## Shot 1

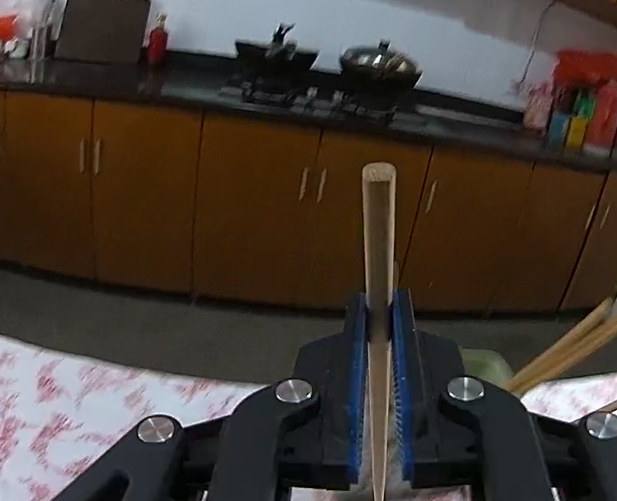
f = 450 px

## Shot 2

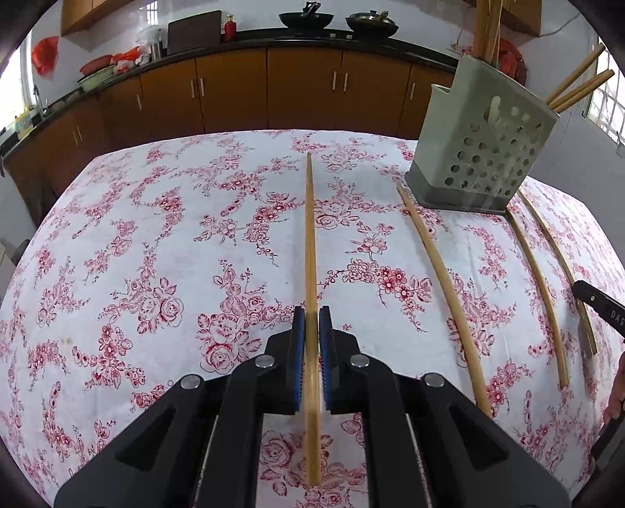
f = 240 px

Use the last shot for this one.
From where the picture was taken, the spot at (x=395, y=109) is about 114 cm away.
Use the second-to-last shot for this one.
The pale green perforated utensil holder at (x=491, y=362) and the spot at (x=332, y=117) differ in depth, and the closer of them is the pale green perforated utensil holder at (x=491, y=362).
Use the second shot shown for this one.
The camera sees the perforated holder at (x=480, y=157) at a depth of 16 cm.
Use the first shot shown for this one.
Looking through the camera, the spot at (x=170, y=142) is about 136 cm away.
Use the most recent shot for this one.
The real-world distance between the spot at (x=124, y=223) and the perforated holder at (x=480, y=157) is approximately 33 cm.
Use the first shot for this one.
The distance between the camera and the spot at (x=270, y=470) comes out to 7 cm.
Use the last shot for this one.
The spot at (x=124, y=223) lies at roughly 17 cm from the camera.
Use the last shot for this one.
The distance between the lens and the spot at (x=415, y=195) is 21 cm.
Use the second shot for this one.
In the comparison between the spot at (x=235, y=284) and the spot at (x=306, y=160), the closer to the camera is the spot at (x=235, y=284).
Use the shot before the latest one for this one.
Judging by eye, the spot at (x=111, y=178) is 140 cm from the camera.
